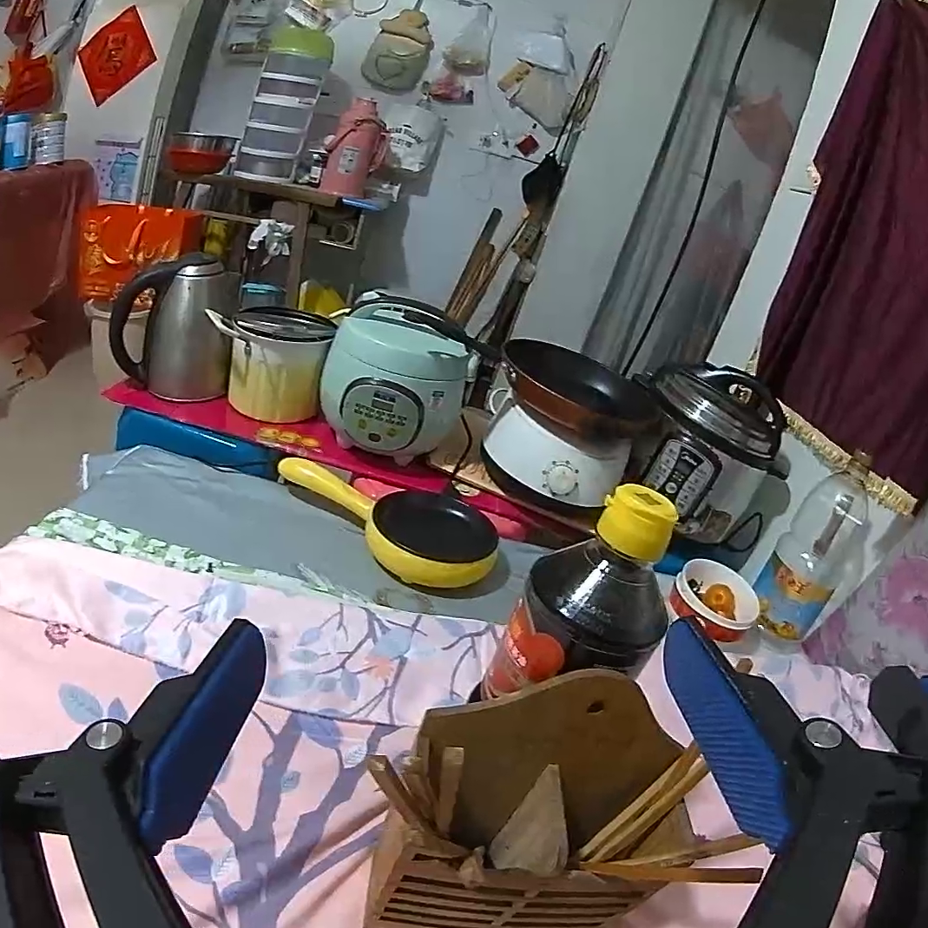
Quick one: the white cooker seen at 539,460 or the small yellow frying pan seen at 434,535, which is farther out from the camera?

My answer is the white cooker.

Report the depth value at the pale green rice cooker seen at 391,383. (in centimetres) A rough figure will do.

Depth: 70 centimetres.

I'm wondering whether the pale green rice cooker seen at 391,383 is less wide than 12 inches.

Yes

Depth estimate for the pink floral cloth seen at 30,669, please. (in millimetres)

About 286 millimetres from the camera.

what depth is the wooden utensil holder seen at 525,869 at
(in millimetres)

It's roughly 196 millimetres from the lens.

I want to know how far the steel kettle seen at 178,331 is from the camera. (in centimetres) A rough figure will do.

It's 70 centimetres away.

